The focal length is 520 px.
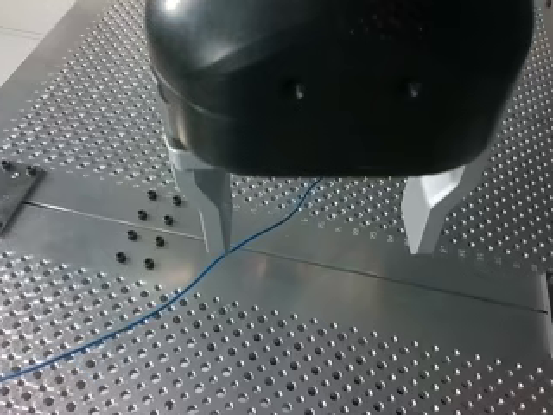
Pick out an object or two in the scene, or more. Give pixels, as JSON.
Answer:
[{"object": "thin blue cable", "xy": [123, 329]}]

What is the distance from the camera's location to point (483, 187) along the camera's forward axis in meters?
0.655

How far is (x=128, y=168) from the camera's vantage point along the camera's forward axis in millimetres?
627

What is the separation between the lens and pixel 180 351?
1.583ft

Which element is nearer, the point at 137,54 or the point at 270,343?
the point at 270,343

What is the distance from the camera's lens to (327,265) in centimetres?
55.9

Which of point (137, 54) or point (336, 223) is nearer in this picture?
point (336, 223)

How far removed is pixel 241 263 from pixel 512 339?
283 mm

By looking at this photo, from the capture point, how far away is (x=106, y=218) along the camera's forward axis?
57.5 centimetres

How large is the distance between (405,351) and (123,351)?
0.873 feet

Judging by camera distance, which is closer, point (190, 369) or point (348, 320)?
point (190, 369)

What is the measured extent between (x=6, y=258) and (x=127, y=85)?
0.300 metres

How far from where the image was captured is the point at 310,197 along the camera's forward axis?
0.621 m

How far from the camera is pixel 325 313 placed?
52.1 cm

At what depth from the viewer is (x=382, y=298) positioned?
53.8cm

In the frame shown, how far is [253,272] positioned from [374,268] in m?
0.130

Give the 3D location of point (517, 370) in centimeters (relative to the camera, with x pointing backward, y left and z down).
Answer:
(-49.7, -23.0, 15.6)

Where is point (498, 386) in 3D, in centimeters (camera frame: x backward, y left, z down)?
(-48.5, -20.7, 16.7)
